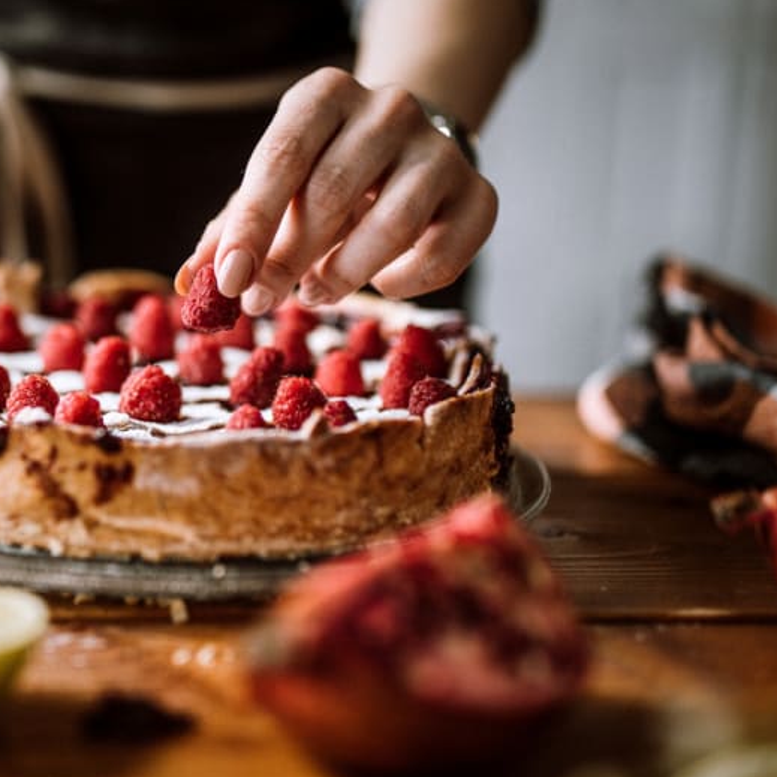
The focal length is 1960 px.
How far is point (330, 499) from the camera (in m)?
0.653
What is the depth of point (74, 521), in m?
0.655
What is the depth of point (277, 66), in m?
1.029
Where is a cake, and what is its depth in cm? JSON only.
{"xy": [151, 424], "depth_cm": 71.0}
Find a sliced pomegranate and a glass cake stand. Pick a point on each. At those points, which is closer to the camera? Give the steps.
Sliced pomegranate: pixel (421, 647), depth ≈ 51.9 cm
Glass cake stand: pixel (68, 569), depth ≈ 64.0 cm
Compare the depths: 51.9 < 64.0
Closer: sliced pomegranate
